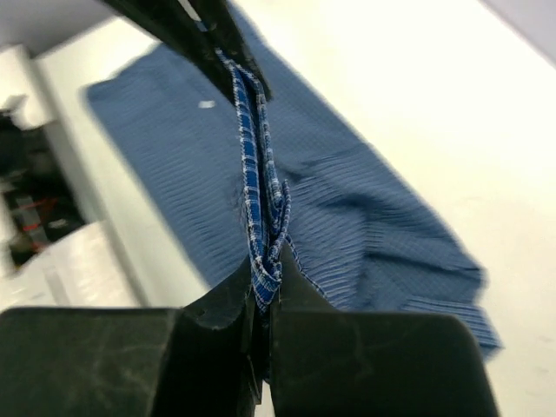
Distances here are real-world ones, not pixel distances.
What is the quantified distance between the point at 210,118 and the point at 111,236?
230 millimetres

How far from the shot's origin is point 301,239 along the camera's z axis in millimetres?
440

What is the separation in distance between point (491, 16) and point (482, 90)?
0.15 metres

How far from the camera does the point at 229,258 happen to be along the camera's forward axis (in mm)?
458

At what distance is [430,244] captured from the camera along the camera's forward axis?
428 mm

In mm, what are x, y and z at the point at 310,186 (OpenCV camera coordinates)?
(33, -26, 454)

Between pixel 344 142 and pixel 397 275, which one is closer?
pixel 397 275

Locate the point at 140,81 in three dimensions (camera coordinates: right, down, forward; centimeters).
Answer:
(-24.2, -20.8, 56.4)

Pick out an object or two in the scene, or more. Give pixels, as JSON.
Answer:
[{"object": "held cloth", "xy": [257, 165]}]

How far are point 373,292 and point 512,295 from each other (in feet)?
0.59

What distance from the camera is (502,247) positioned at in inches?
17.55

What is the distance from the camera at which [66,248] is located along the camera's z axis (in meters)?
0.49

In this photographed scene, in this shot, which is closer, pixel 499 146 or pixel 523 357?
pixel 523 357

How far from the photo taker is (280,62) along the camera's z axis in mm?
553

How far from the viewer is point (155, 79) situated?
1.843 ft

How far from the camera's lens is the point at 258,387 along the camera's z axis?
0.225 feet

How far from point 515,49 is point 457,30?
9.4cm

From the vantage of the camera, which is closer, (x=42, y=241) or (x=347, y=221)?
(x=347, y=221)
